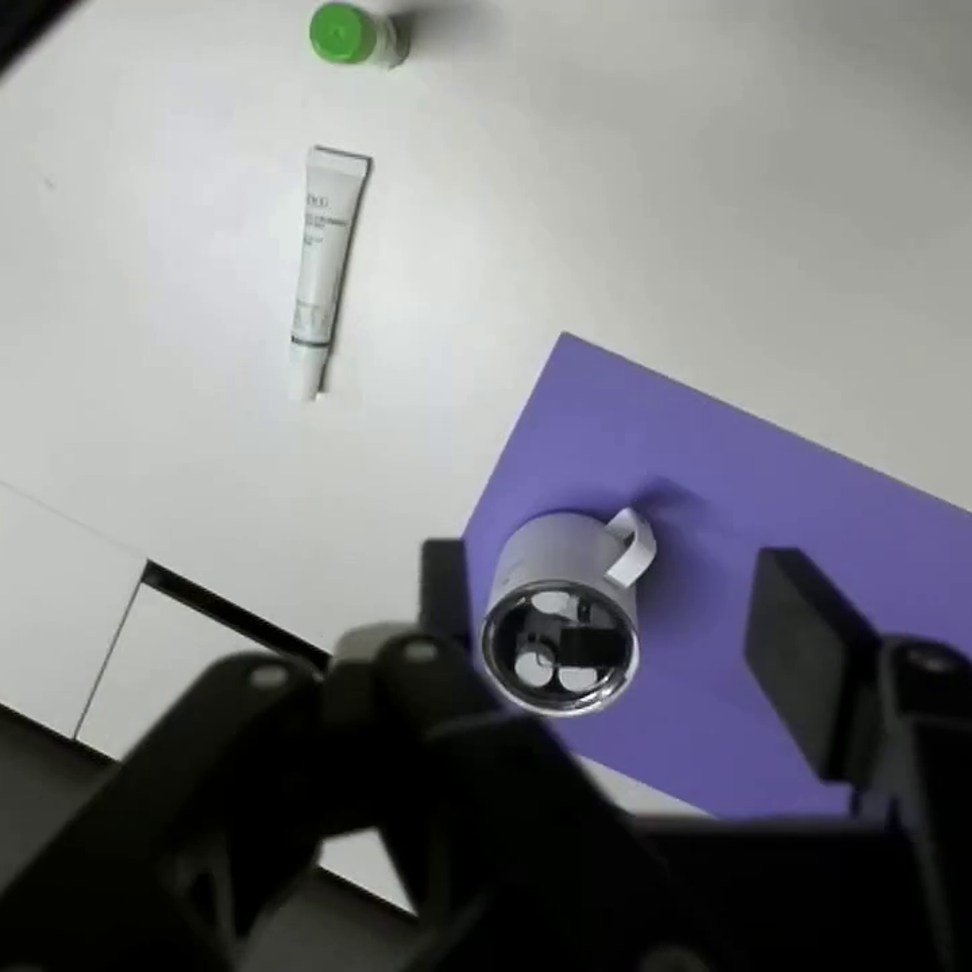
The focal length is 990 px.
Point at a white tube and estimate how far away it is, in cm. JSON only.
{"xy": [327, 257], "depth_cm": 55.9}
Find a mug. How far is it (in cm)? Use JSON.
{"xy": [546, 548], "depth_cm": 55.4}
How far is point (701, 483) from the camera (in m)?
0.58
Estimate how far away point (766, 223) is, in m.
0.53
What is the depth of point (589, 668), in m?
0.54
